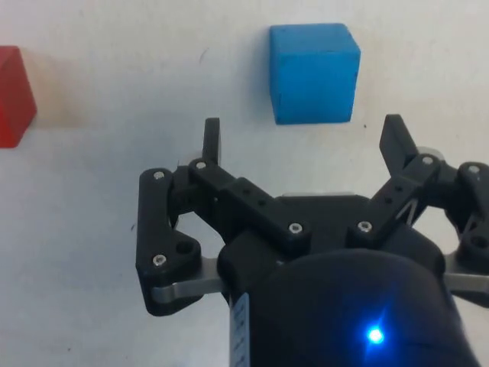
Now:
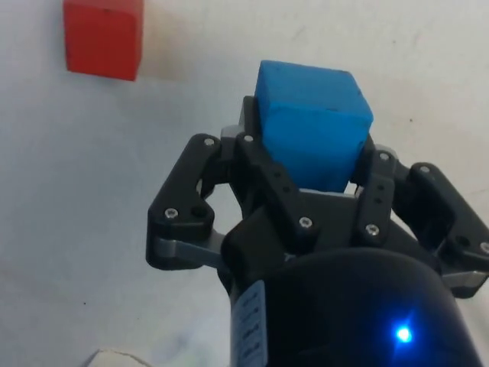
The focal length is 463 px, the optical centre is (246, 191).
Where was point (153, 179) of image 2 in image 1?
[93, 224]
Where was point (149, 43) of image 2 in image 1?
[39, 91]
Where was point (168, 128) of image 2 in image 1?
[91, 174]
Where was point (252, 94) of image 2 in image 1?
[170, 126]
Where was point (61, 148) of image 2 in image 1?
out of view
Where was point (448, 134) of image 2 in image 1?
[413, 135]
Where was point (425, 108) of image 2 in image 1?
[377, 112]
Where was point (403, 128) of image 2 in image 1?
[356, 137]
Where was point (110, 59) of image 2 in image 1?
out of view
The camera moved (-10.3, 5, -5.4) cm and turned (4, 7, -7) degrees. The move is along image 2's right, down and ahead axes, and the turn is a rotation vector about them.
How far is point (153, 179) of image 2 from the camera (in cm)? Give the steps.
Match in image 1: (93, 224)
Lens distortion: small
With the camera's turn undone = (93, 224) rotated by (-4, -7, 7) degrees = (21, 236)
Parallax in x = 21 - 153 = -132 px
Pixels from centre = 21 - 246 = -225 px
Depth = (focal length * move right - pixels from centre * move ahead) / parallax = (463 * (-10.3) - (-225) * (-5.4)) / (-132) = (-4768.9 - 1215) / (-132) = -5983.9 / (-132) = 45.3 cm
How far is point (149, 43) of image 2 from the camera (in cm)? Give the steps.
Match in image 1: (39, 91)
Lens distortion: small
With the camera's turn undone = (39, 91) rotated by (-4, -7, 7) degrees = (-16, 90)
Parallax in x = -16 - 149 = -165 px
Pixels from centre = -16 - 246 = -262 px
Depth = (focal length * move right - pixels from centre * move ahead) / parallax = (463 * (-10.3) - (-262) * (-5.4)) / (-165) = (-4768.9 - 1414.8) / (-165) = -6183.7 / (-165) = 37.5 cm
